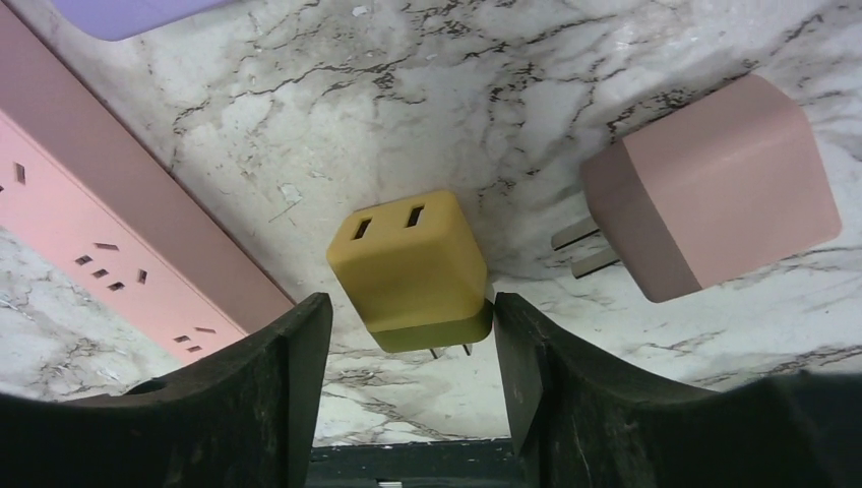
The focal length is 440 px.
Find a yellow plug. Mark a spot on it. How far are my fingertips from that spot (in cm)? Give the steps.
Where the fingertips would meet: pixel (413, 301), depth ≈ 14.9 cm
Yellow plug: pixel (405, 259), depth ≈ 12.3 cm
Forward = object depth − fingertip depth = 12.3 − 14.9 = -2.6 cm
Right of the fingertips ≈ -0.1 cm
Down from the fingertips ≈ -1.5 cm
Distance = √(forward² + right² + down²) = √((-2.6)² + (-0.1)² + (-1.5)²) = 3.0 cm
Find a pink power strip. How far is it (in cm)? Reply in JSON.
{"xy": [97, 207], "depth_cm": 12.6}
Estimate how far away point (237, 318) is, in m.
0.15
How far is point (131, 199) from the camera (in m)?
0.13
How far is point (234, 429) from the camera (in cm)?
7.4
